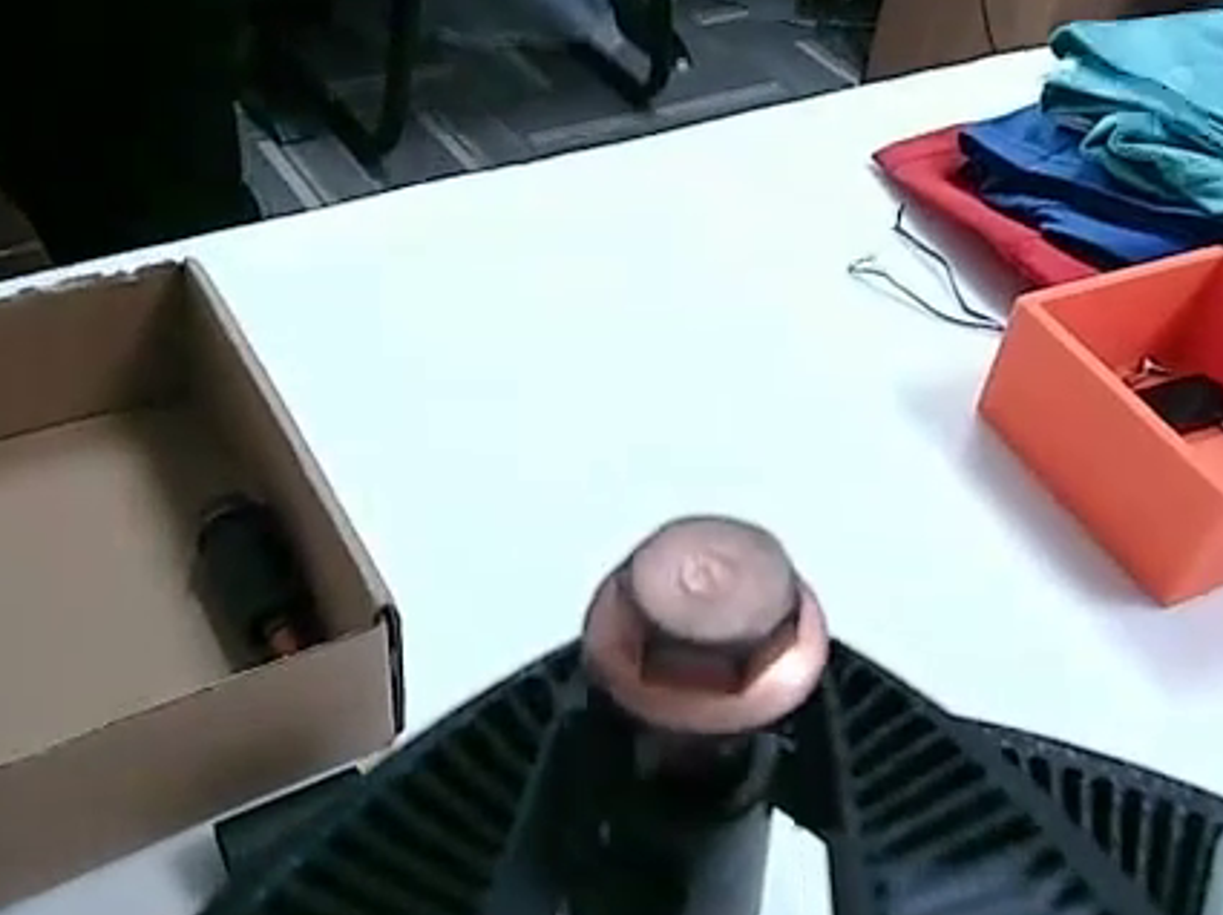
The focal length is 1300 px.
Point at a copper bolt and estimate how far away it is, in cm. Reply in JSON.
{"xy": [706, 637], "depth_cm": 11.7}
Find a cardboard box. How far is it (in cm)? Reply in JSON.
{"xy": [21, 703], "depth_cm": 32.6}
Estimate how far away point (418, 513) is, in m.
0.391
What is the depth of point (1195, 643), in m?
0.395
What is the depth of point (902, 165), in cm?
55.8
